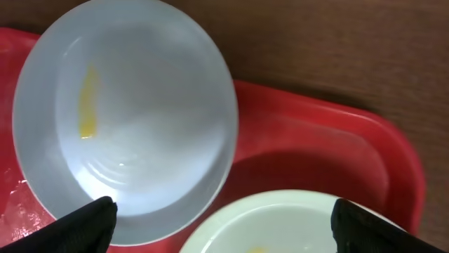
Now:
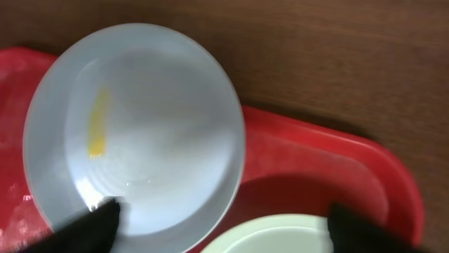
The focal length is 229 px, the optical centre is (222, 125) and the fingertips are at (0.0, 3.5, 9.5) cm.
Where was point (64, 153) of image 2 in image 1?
[56, 135]
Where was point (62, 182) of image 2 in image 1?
[55, 163]
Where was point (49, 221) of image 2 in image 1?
[44, 205]
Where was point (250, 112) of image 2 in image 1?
[245, 88]
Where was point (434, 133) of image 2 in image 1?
[439, 104]
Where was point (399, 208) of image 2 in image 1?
[400, 182]
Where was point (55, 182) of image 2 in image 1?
[48, 165]
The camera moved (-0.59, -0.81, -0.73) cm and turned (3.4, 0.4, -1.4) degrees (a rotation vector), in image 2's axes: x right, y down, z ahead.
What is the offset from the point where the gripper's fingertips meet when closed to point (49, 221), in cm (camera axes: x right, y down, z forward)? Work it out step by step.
Same point in image 1: (44, 205)
Lens distortion: small
With the camera's turn undone = (44, 205) rotated by (-3.4, -0.4, 1.4) degrees = (35, 217)
Shift in x = 35 - 49 = -14 px
Pixels from centre = 35 - 222 = -187 px
Depth = (focal length * move right - pixels from centre * move ahead) / shift = (229 * (-0.59) - (-187) * (-0.73)) / (-14) = (-135.11 - 136.51) / (-14) = -271.62 / (-14) = 19.4 cm
Right of the camera: about -14.9 cm
Down from the camera: about 8.3 cm
Offset = (right, down, depth) - fingertips = (-14.9, 8.3, 19.4) - (0.0, 3.5, 9.5) = (-14.9, 4.8, 9.9) cm
Would the fingertips close on that exact spot? no
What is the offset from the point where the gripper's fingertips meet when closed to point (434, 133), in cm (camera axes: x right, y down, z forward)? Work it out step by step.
Same point in image 1: (439, 104)
Lens distortion: small
With the camera's turn undone = (439, 104) rotated by (-3.4, -0.4, 1.4) degrees = (436, 123)
Shift in y = 123 - 133 = -10 px
Pixels from centre = 123 - 125 = -2 px
Depth = (focal length * move down - pixels from centre * move ahead) / shift = (229 * (-0.81) - (-2) * (-0.73)) / (-10) = (-185.49 - 1.46) / (-10) = -186.95 / (-10) = 18.7 cm
Right of the camera: about 17.6 cm
Down from the camera: about 0.7 cm
Offset = (right, down, depth) - fingertips = (17.6, 0.7, 18.7) - (0.0, 3.5, 9.5) = (17.6, -2.8, 9.2) cm
Would the fingertips close on that exact spot? no
